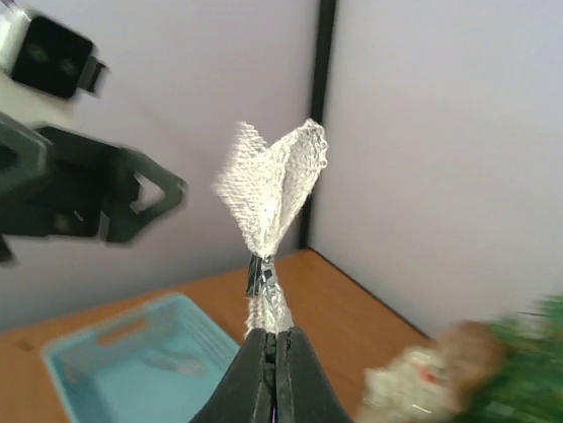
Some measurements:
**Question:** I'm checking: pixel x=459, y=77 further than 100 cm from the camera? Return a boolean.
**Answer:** False

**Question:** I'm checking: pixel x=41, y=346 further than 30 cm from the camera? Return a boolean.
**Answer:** True

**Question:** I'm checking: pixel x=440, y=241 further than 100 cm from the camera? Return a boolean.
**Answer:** False

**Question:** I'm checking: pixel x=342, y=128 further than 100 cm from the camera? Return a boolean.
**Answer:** False

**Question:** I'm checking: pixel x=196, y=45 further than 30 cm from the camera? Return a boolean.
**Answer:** True

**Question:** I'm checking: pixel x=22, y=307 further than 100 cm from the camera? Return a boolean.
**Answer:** False

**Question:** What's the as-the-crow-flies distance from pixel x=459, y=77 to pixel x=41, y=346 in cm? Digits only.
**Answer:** 77.6

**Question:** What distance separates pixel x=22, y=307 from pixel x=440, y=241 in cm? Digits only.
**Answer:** 75.7

